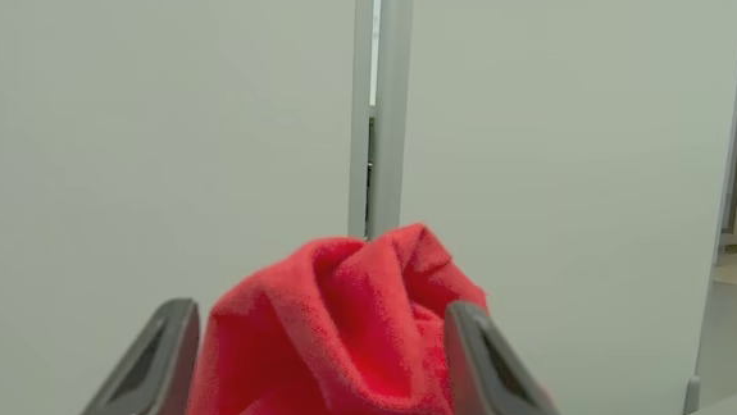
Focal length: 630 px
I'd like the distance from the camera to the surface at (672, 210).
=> 1238 mm
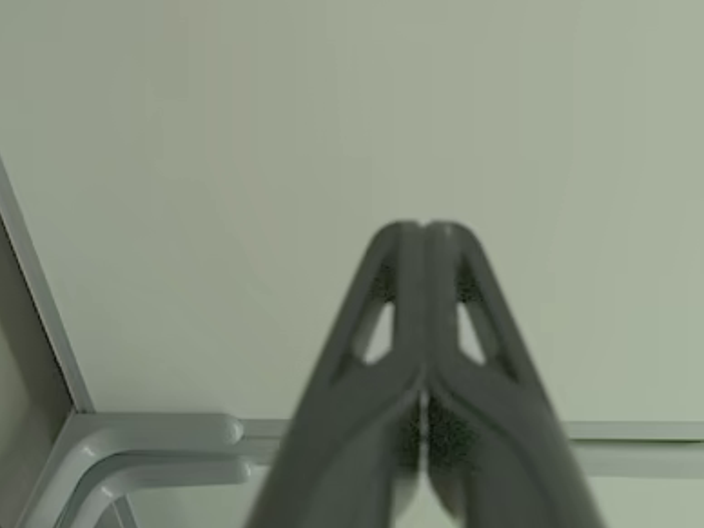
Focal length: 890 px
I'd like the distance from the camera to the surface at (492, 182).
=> 734 mm
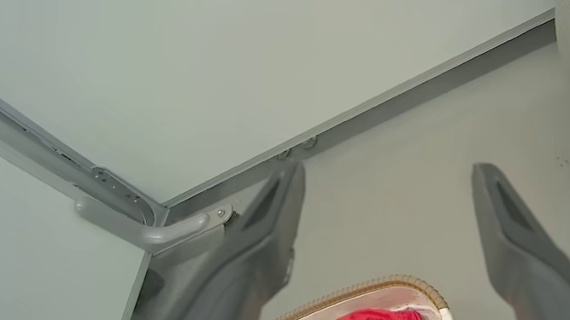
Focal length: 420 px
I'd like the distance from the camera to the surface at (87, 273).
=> 820 mm
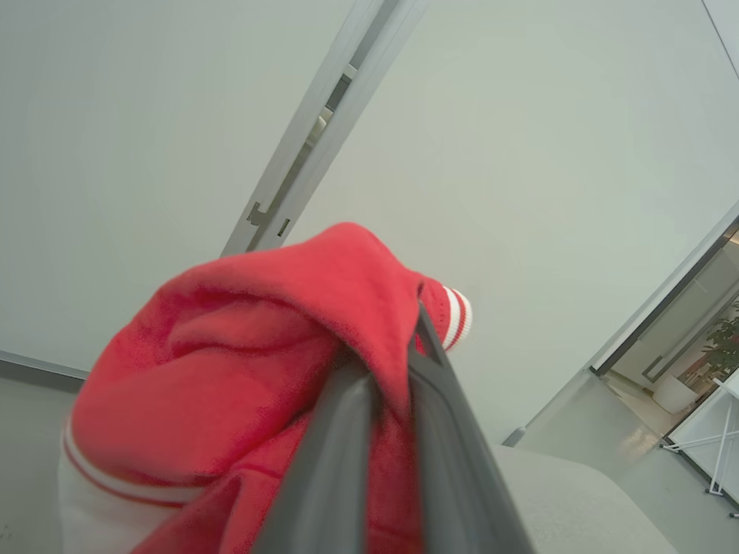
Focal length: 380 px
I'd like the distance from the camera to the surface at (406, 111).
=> 616 mm
